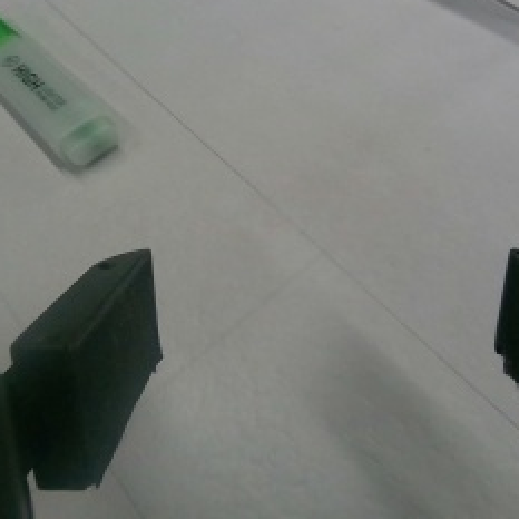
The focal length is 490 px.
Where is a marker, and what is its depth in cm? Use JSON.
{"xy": [61, 112], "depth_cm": 18.8}
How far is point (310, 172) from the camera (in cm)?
18.7
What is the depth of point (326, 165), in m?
0.188
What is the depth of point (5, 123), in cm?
20.7
